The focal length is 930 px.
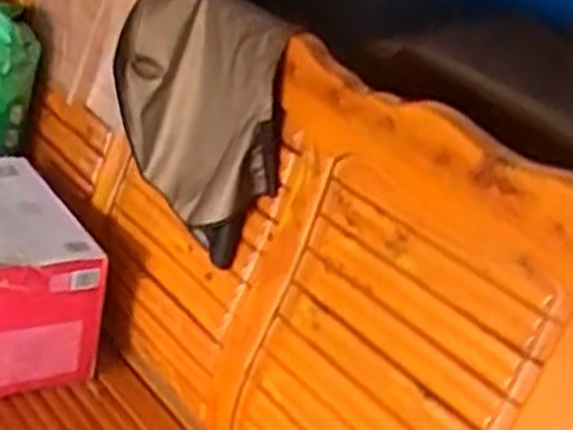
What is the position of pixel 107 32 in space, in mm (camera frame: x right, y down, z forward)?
(-316, -321, 1641)

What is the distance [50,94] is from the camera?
1710mm

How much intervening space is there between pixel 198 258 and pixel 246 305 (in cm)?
11.3

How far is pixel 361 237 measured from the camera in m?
1.226

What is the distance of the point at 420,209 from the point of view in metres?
1.166

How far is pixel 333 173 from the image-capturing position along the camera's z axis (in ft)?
4.168

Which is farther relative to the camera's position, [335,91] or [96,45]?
[96,45]

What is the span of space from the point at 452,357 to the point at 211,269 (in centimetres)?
44.5

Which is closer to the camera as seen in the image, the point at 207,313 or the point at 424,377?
the point at 424,377

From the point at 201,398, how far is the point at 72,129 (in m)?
0.588

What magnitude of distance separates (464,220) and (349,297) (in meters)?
0.223

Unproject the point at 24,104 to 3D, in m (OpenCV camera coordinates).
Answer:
(-0.494, -0.208, 1.740)

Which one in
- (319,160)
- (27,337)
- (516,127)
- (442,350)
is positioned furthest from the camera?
(516,127)

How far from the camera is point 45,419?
4.783 feet

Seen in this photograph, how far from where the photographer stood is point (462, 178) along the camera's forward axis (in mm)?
1087

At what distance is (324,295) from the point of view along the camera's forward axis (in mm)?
1282

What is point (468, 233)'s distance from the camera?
1.103 m

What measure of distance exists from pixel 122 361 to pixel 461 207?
731 millimetres

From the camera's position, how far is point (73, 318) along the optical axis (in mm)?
1494

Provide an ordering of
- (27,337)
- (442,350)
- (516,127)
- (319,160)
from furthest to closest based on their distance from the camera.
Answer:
1. (516,127)
2. (27,337)
3. (319,160)
4. (442,350)

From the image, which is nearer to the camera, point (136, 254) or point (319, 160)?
point (319, 160)

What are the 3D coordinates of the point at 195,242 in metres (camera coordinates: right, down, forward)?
(-0.139, 0.042, 1.424)

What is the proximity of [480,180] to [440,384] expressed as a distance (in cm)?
26.3
